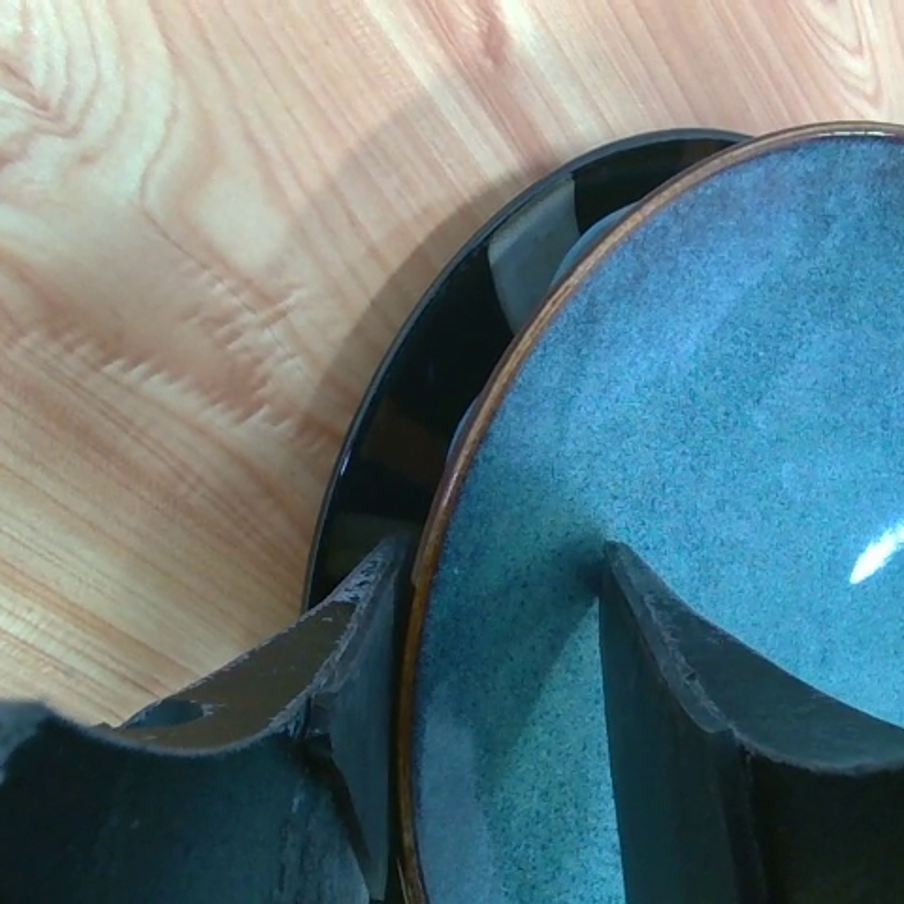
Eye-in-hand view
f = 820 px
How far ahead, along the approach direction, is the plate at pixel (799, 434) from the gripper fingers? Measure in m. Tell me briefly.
Approximately 0.03 m.
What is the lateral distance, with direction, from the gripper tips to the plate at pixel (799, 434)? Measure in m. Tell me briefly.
For the plate at pixel (799, 434): 0.06 m to the right.
